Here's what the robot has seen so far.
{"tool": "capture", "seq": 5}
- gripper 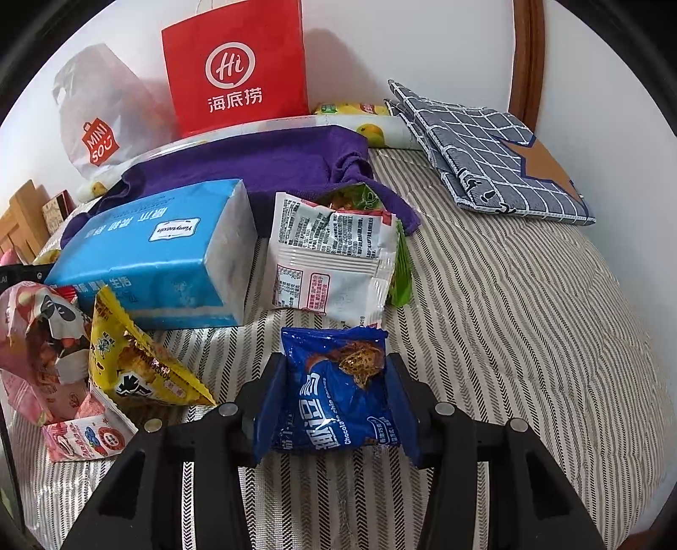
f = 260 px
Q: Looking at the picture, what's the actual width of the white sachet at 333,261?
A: ~6.7 cm.
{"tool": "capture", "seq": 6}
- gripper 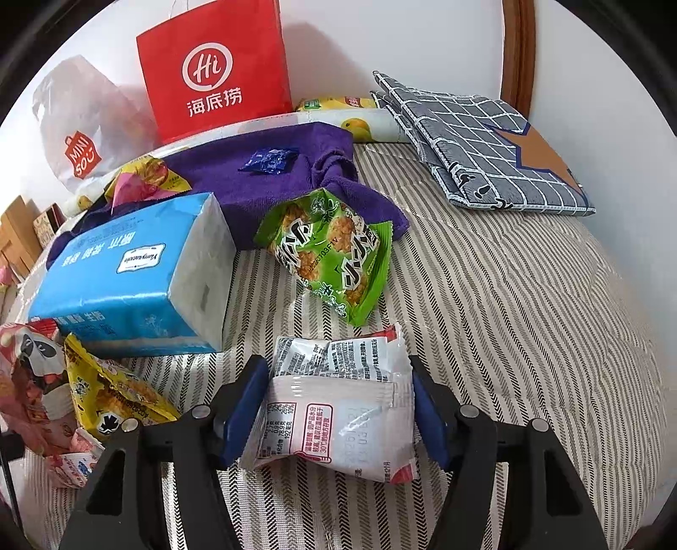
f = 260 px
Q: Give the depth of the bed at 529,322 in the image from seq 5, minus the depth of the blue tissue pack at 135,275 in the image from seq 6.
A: 4.7 cm.
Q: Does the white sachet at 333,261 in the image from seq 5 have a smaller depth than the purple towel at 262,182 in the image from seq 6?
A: Yes.
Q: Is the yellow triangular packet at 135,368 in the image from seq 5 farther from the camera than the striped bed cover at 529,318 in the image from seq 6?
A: No.
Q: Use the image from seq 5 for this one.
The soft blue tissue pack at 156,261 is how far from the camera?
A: ~9.9 cm.
